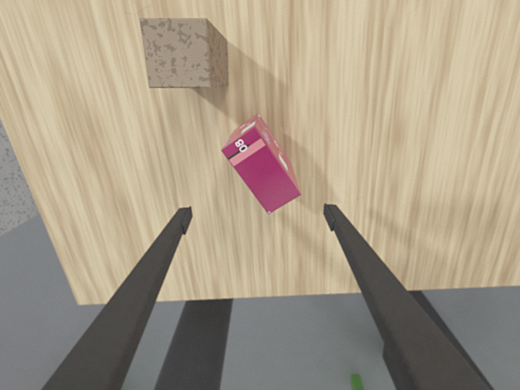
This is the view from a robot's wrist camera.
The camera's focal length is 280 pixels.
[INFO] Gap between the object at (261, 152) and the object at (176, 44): 3 cm
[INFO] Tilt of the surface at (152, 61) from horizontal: 0 deg
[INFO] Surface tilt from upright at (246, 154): 90 deg
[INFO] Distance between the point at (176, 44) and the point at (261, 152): 7 cm
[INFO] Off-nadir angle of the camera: 22 deg
